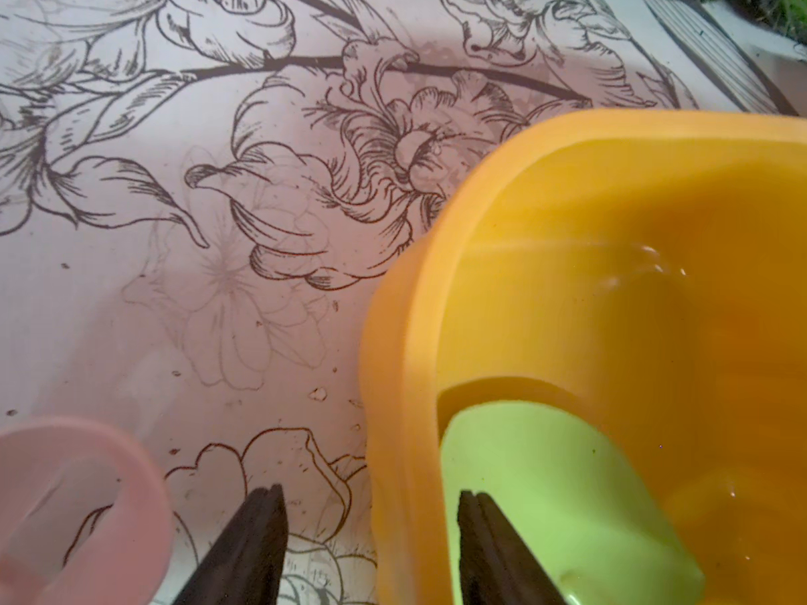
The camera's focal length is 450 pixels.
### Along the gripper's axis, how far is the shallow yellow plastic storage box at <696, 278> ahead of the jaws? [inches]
~2.9 inches

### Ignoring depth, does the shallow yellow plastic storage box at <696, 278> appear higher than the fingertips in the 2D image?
yes

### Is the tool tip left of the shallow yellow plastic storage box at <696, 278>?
yes

